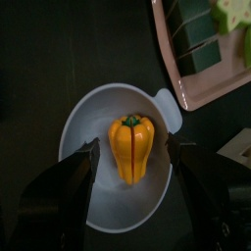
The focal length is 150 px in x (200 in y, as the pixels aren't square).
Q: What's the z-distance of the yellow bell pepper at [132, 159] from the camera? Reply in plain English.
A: That's 176 mm.
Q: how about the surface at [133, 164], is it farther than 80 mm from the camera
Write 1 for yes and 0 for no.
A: 1
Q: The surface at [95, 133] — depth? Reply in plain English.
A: Around 205 mm.
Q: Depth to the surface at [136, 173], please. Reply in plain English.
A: Depth: 184 mm.
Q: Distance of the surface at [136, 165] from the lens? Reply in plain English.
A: Maybe 180 mm.
